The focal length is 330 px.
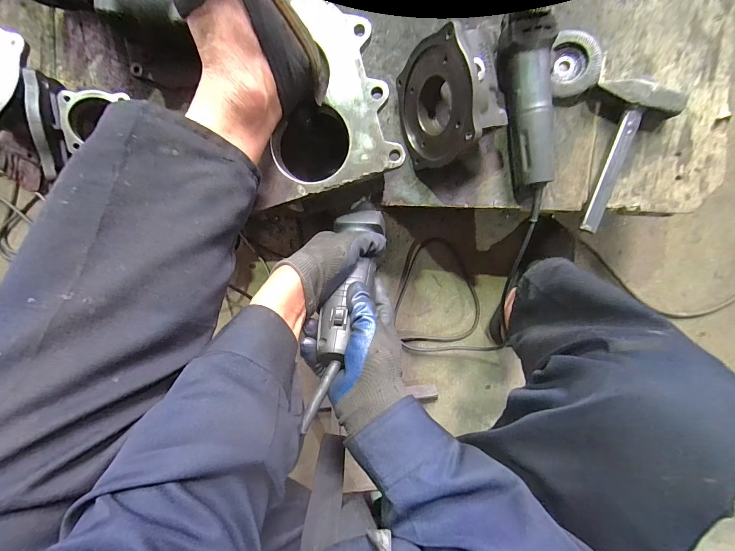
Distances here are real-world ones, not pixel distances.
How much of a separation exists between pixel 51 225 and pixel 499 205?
528mm

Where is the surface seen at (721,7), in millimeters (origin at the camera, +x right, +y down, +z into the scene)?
(539, -408, 497)

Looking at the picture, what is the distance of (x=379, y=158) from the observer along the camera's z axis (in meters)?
0.379

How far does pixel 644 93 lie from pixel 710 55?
15.0 cm

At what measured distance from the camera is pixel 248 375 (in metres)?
0.241

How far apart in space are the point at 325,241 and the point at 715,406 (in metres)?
0.330

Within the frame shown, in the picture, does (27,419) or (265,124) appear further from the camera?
(265,124)

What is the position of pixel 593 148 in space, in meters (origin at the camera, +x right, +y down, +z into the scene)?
(0.358, -0.201, 0.516)

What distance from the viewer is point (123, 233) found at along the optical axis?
24.6cm

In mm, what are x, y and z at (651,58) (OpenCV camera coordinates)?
(441, -337, 506)

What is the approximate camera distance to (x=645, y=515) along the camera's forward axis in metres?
0.223

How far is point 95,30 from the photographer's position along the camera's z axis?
525mm

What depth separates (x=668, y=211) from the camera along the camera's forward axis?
0.502 metres

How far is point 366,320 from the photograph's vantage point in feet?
1.014

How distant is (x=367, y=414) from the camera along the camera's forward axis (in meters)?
0.279

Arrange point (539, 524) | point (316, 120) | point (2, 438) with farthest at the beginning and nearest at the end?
point (316, 120)
point (539, 524)
point (2, 438)

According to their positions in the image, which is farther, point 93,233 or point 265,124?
point 265,124

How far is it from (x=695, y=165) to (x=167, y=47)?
31.95 inches

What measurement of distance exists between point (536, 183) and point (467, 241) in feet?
0.720

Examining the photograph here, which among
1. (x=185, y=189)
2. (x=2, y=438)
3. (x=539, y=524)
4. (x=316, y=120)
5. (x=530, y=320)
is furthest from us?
(x=316, y=120)

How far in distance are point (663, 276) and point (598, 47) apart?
48.4 centimetres

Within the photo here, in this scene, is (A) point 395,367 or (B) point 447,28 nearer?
(A) point 395,367

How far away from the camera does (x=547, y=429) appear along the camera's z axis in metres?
0.252
